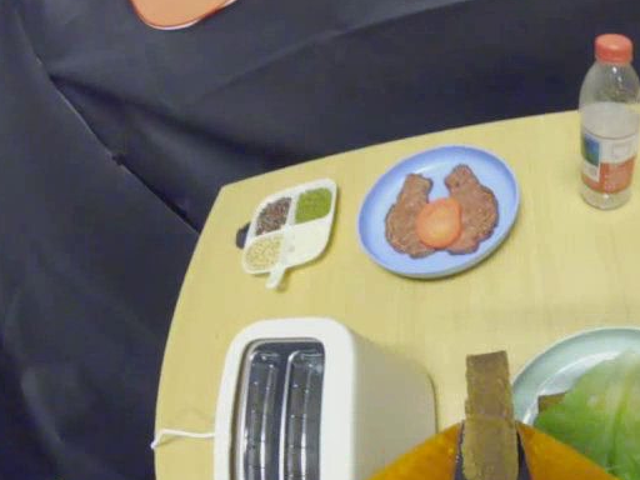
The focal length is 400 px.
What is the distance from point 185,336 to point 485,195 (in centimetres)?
51.4

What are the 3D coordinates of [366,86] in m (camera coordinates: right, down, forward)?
(0.061, -0.306, 0.666)

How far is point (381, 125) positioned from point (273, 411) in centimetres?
61.2

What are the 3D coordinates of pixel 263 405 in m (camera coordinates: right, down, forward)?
(-0.053, 0.133, 0.272)

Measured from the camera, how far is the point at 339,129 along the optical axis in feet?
2.45

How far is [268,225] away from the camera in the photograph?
0.63 m

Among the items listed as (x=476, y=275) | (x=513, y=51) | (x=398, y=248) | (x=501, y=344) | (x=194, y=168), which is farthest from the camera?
(x=194, y=168)

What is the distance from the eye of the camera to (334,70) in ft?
2.14

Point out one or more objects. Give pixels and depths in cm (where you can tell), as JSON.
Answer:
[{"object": "white seed dish", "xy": [290, 225], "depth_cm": 59.9}, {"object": "water bottle", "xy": [611, 125]}, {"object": "white toaster", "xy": [310, 425], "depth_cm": 24.5}, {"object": "blue plate", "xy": [438, 213], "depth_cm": 45.9}]

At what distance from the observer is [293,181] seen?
701 millimetres

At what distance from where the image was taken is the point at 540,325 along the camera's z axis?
13.41 inches

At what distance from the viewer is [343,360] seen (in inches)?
10.03

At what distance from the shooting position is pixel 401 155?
606mm

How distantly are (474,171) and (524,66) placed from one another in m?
0.27

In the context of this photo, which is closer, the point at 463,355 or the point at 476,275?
the point at 463,355

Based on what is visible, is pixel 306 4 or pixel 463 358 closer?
pixel 463 358

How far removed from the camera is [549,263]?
37.8 cm

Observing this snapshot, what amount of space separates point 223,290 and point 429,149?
15.54 inches
